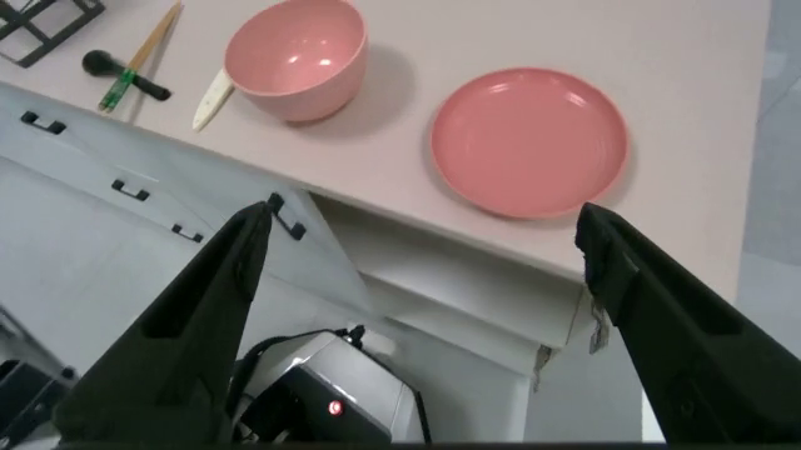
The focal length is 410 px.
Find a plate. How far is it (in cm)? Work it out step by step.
Position in the image: (530, 141)
Endpoints: (431, 143), (627, 143)
Span in the image = 627 - 431 = 196 px
Physical span: about 16.8 cm
Distance from the camera = focal length * physical span / span in the image = 410 * 16.8 / 196 = 35.1 cm
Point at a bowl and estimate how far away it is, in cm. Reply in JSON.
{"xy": [295, 54], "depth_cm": 46.0}
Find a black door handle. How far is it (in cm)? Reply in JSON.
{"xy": [295, 230], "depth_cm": 59.2}
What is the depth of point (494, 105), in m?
0.40
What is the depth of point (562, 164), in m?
0.37
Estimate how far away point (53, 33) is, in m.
0.63
